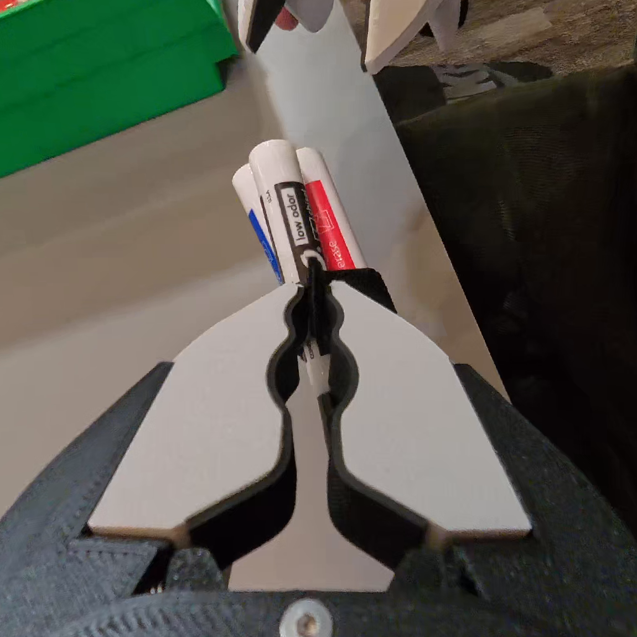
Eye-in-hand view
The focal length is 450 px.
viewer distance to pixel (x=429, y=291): 9.9 in
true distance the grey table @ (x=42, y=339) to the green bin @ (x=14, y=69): 6.3 in
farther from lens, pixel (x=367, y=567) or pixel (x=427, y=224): pixel (x=427, y=224)
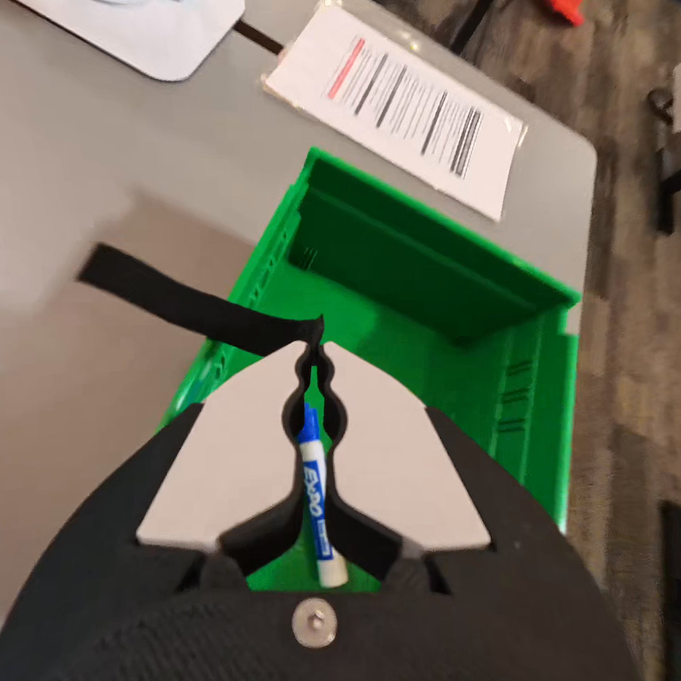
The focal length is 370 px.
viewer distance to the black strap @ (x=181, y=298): 6.0 in
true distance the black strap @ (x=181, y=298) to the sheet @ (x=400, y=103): 16.1 in
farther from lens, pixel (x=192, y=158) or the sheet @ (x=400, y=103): the sheet @ (x=400, y=103)
